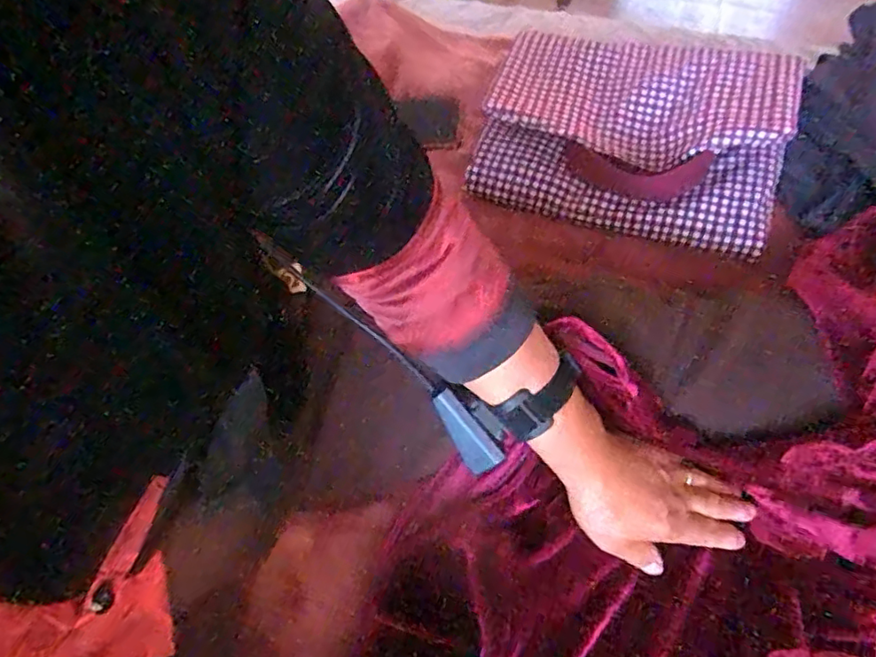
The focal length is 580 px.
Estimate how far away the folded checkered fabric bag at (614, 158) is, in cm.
65.3
